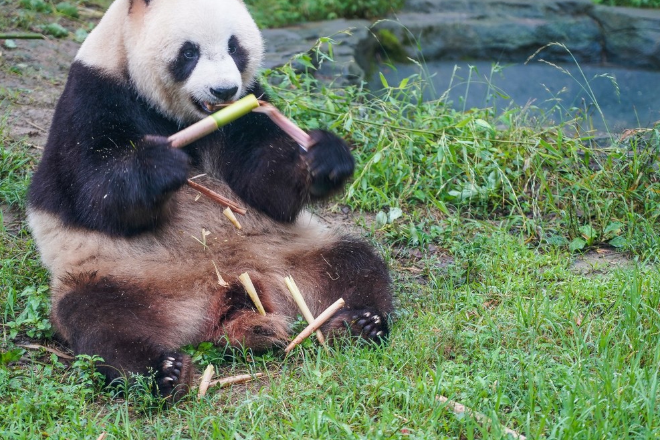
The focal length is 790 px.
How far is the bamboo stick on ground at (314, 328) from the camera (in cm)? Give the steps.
Endpoints: (285, 351), (344, 299)
Actual size ≈ 34.6 cm
Size in pixels = sqrt((344 - 285)^2 + (351 - 299)^2) = 79 px
Depth = focal length * actual size / size in pixels = 790 * 34.6 / 79 = 346.0 cm
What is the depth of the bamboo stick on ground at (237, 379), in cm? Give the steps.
Endpoints: (209, 385), (264, 373)
Actual size ≈ 23.1 cm
Size in pixels = sqrt((264 - 209)^2 + (385 - 373)^2) = 56 px
Depth = focal length * actual size / size in pixels = 790 * 23.1 / 56 = 325.9 cm
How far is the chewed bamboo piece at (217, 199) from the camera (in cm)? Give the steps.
Endpoints: (187, 181), (246, 213)
Actual size ≈ 30.9 cm
Size in pixels = sqrt((246 - 187)^2 + (213 - 181)^2) = 67 px
Depth = focal length * actual size / size in pixels = 790 * 30.9 / 67 = 364.3 cm
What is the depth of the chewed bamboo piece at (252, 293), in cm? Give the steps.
Endpoints: (241, 273), (263, 315)
Actual size ≈ 21.5 cm
Size in pixels = sqrt((263 - 241)^2 + (315 - 273)^2) = 47 px
Depth = focal length * actual size / size in pixels = 790 * 21.5 / 47 = 361.4 cm
